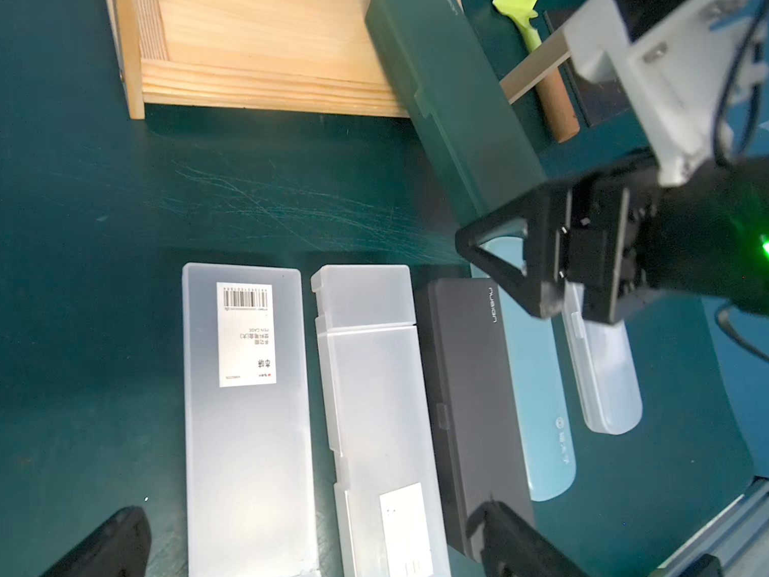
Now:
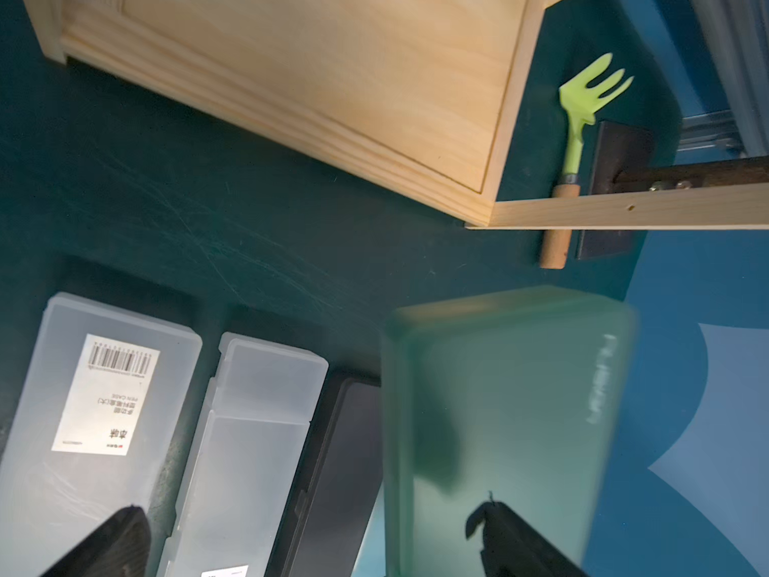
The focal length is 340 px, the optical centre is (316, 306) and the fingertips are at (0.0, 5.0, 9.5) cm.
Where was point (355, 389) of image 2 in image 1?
[443, 285]
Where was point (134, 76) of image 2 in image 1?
[188, 97]
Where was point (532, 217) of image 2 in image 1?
[520, 80]
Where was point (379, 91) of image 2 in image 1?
[353, 49]
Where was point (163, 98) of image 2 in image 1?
[210, 112]
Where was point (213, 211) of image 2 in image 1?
[269, 184]
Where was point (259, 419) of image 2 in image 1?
[370, 329]
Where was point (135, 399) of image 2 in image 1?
[267, 330]
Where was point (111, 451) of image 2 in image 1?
[264, 380]
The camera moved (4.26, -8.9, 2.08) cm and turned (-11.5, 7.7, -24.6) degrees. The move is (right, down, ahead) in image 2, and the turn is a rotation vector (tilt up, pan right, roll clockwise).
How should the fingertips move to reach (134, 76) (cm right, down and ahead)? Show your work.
Match in image 1: (188, 97)
Lens distortion: small
Corrected for the turn = (188, 97) rotated by (11.5, -7.7, 24.6) degrees = (247, -81)
Shift in y = -81 - 76 = -157 px
Pixels from centre = -81 - 306 = -387 px
Depth = (focal length * move down - pixels from centre * move ahead) / shift = (340 * (-8.9) - (-387) * 2.08) / (-157) = (-3026 - (-804.96)) / (-157) = -2221.04 / (-157) = 14.1 cm
Right of the camera: about -7.5 cm
Down from the camera: about -9.0 cm
Offset = (right, down, depth) - fingertips = (-7.5, -9.0, 14.1) - (0.0, 5.0, 9.5) = (-7.5, -14.0, 4.6) cm
Is that point where the fingertips would close? no
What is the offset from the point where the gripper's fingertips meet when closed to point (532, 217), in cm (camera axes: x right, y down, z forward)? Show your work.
Match in image 1: (520, 80)
Lens distortion: small, but non-square pixels can throw off triangulation
Depth: about 25.1 cm
Right of the camera: about 16.0 cm
Down from the camera: about -6.2 cm
Offset = (right, down, depth) - fingertips = (16.0, -6.2, 25.1) - (0.0, 5.0, 9.5) = (16.0, -11.2, 15.6) cm
Is that point where the fingertips would close? no
